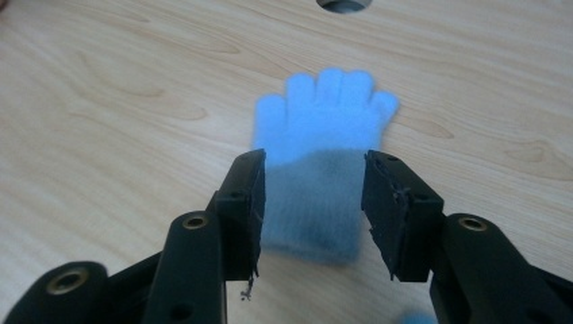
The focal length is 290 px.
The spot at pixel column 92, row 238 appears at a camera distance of 6.2 inches.
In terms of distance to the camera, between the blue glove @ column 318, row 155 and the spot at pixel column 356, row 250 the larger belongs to the blue glove @ column 318, row 155.
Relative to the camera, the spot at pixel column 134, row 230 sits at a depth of 6.3 inches.
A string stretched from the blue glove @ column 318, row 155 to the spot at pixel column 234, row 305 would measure 3.4 inches.
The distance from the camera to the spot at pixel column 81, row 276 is 2.2 inches.
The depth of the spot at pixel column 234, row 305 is 5.4 inches.
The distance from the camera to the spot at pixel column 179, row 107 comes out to 8.0 inches.
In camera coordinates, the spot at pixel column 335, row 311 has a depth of 5.2 inches.
